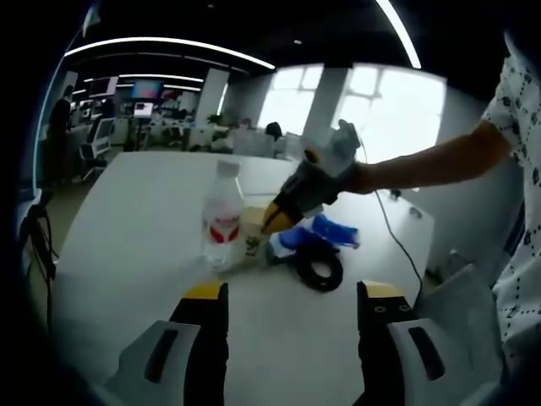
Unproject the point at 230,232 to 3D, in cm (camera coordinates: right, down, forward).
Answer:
(-8.1, 3.4, 24.2)

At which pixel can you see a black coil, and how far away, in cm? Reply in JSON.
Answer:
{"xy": [319, 269], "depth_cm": 34.7}

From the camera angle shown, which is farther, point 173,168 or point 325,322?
point 173,168

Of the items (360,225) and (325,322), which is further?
(360,225)

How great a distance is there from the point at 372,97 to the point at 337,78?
80.2 centimetres

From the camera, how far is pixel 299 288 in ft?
0.948

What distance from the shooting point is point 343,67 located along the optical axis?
7.866ft

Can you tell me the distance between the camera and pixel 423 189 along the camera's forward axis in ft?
6.161

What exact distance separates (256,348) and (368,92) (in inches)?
126.27

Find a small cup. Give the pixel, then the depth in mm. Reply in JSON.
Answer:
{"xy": [251, 228], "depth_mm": 277}

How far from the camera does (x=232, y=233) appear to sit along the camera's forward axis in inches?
9.63

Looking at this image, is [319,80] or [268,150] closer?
[268,150]

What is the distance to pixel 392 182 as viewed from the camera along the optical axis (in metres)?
0.261

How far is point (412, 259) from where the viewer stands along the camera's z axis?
0.493 meters

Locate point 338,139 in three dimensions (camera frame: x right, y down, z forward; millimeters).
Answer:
(66, -89, 216)

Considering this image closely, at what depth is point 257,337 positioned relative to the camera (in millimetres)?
186

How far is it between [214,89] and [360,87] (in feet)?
14.041

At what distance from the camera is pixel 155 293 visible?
181 mm

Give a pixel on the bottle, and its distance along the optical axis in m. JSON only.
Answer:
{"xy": [223, 216], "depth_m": 0.224}

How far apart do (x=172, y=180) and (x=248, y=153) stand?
1.293m
